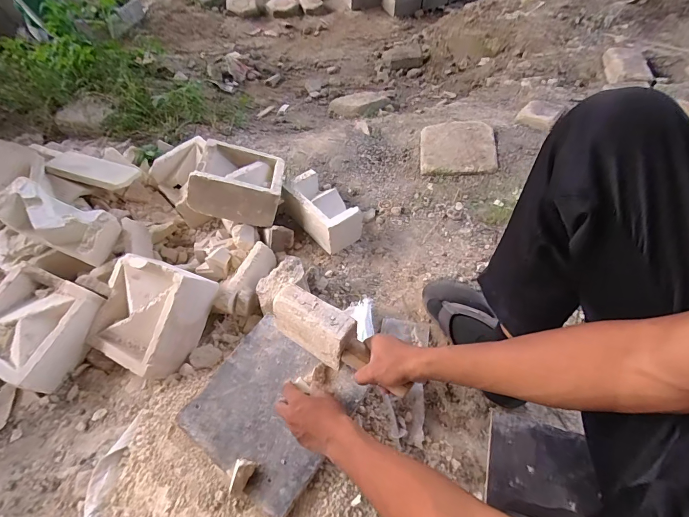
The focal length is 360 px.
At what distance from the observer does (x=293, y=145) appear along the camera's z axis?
115.0cm

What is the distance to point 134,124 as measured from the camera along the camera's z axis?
123.0 centimetres

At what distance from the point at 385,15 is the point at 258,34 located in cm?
82.0

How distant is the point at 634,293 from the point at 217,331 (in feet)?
2.304

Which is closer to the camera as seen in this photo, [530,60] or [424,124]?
[424,124]

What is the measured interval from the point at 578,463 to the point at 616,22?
175.9 centimetres

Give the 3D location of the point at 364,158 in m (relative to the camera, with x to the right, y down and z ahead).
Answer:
(0.061, -0.307, 1.104)

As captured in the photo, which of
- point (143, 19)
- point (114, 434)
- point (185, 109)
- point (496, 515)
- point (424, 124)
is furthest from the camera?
point (143, 19)

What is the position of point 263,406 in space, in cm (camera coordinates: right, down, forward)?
(-13.8, 25.0, 61.1)

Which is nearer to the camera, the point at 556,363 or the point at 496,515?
the point at 496,515

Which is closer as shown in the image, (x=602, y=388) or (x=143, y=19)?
(x=602, y=388)

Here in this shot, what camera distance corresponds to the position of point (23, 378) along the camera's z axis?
64.4 cm

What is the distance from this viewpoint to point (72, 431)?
0.670 m

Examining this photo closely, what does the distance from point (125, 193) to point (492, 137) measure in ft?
3.417

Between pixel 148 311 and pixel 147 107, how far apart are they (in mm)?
940

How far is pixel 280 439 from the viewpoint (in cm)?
57.4

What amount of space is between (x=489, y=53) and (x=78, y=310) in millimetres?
1739

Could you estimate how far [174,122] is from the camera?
123.1cm

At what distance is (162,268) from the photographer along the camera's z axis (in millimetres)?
725

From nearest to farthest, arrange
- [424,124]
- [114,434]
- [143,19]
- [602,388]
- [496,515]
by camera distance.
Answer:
[496,515], [602,388], [114,434], [424,124], [143,19]

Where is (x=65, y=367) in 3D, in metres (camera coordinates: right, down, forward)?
(-0.540, 0.211, 0.697)

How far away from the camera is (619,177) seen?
0.351 metres

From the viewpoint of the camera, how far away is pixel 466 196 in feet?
3.103
